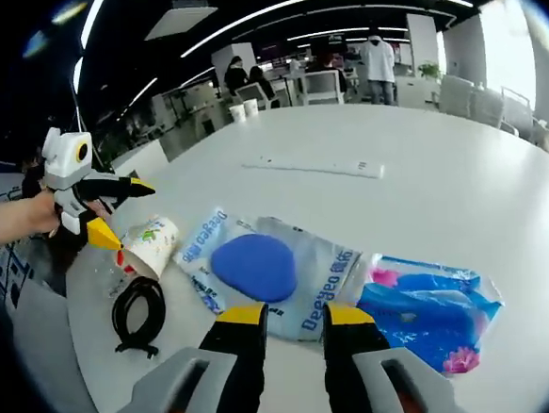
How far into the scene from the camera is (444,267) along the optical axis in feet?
0.462

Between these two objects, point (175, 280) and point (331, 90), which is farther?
point (331, 90)

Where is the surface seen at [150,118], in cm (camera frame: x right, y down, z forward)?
(-310.5, -218.9, 386.1)

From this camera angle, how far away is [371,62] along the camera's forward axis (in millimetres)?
1696

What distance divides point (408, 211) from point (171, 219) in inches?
15.90

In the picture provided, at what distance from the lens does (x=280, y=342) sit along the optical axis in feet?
0.476

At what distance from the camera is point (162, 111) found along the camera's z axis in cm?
403.0

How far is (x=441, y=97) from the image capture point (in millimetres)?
731

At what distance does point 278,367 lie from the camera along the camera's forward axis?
12.7cm

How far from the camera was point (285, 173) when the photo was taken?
37.1 cm

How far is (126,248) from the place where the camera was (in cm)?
20.6

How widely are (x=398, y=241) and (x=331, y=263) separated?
0.282 feet

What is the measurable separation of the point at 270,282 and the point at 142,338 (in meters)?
0.176

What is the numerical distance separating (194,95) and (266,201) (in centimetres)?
534.2

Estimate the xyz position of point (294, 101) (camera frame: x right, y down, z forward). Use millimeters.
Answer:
(319, -1910, 3241)

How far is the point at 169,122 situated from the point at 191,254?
519.4 centimetres

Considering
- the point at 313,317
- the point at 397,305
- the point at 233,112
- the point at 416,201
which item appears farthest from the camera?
the point at 233,112

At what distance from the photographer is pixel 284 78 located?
2922 millimetres

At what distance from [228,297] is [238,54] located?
5.458 meters

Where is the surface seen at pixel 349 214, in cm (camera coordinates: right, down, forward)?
(9.7, 1.0, 24.5)

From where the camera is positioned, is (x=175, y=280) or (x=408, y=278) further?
(x=175, y=280)

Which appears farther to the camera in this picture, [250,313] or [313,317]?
[313,317]

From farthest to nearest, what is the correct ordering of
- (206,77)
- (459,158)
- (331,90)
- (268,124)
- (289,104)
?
(206,77), (289,104), (331,90), (268,124), (459,158)
